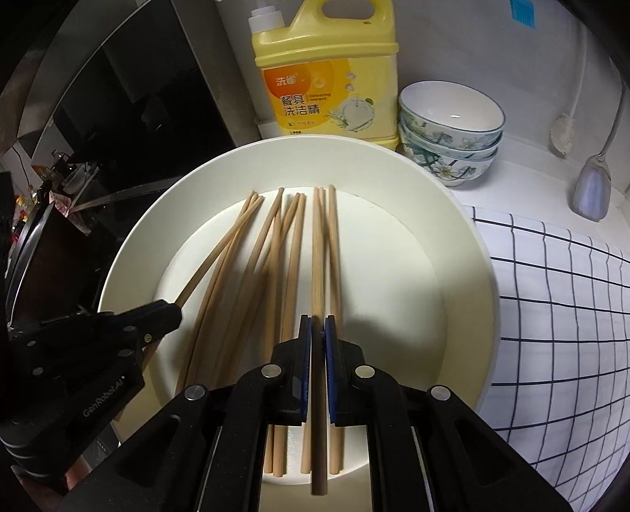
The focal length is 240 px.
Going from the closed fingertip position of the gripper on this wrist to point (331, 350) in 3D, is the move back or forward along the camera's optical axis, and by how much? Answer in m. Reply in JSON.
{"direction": "back", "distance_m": 0.034}

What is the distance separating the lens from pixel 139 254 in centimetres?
18.8

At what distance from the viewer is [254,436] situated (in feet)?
0.158

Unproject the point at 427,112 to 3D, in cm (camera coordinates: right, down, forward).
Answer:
(11.2, -15.8, 18.8)

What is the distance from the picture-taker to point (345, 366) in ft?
0.280

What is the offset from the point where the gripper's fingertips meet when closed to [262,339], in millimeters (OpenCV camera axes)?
(-41, 15, 40)

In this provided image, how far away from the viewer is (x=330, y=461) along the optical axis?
0.118 metres

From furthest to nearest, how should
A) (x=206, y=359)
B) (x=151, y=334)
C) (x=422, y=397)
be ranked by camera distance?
(x=206, y=359), (x=151, y=334), (x=422, y=397)

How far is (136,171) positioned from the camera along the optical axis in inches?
13.31

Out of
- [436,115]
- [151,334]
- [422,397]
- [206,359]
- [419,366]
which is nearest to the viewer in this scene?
[422,397]

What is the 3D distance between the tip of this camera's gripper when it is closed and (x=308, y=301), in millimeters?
50

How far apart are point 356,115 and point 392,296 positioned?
0.181 meters

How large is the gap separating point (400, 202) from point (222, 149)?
24.6cm

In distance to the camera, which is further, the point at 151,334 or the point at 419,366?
the point at 419,366

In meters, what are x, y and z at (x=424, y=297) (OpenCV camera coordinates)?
(0.079, 0.021, 0.164)

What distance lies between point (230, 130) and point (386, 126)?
19.2 cm

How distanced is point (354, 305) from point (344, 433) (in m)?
0.090

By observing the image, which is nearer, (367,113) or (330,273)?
(330,273)

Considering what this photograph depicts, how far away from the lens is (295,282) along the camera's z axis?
7.34 inches

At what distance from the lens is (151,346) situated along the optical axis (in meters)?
0.116

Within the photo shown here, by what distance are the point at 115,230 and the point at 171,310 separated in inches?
14.48

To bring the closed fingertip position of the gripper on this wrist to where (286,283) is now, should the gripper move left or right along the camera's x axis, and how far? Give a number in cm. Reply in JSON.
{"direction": "left", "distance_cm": 2.4}

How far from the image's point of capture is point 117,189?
39.2 cm

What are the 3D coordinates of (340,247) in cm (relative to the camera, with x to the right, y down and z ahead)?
(2.0, -1.8, 19.7)

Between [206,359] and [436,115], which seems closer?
[206,359]

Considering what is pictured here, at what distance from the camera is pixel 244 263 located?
20.5 cm

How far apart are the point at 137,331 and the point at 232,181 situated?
0.570 feet
